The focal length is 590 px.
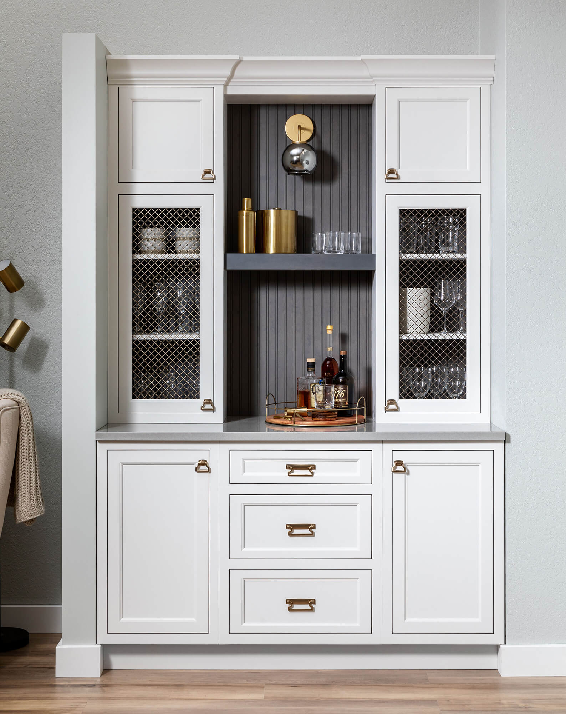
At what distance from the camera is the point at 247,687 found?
2.12 metres

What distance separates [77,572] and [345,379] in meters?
1.29

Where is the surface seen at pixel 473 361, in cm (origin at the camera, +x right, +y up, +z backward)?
(76, -2, -236)

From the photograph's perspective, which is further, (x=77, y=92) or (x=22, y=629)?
(x=22, y=629)

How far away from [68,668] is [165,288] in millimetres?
1478

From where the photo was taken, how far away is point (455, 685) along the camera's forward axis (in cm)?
214

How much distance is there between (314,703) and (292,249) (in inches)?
67.2

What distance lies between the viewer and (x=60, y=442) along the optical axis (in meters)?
2.62

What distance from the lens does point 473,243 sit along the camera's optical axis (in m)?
2.35

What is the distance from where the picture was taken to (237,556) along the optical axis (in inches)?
86.9

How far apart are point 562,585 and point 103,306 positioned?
2044mm

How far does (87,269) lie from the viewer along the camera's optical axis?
7.16ft

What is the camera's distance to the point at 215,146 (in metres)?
2.35

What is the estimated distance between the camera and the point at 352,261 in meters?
2.38

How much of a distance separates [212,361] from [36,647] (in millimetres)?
1400

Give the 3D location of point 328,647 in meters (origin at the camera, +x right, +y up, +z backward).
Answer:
(0.17, -1.11, -2.26)

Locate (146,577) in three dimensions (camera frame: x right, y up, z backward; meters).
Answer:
(-0.51, -0.82, -2.20)

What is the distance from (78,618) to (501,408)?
177 cm

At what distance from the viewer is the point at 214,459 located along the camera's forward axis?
7.24 ft

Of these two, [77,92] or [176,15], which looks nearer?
[77,92]
